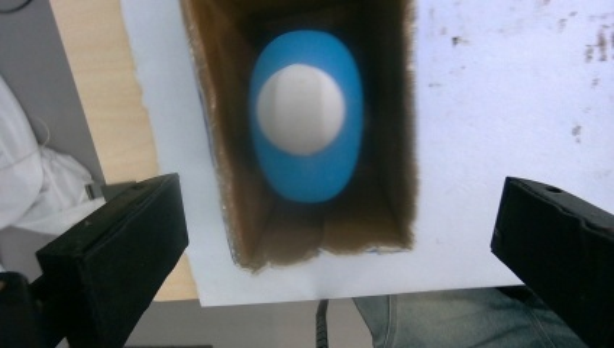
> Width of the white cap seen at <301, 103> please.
33 mm.
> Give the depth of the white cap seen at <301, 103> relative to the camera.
113 mm.
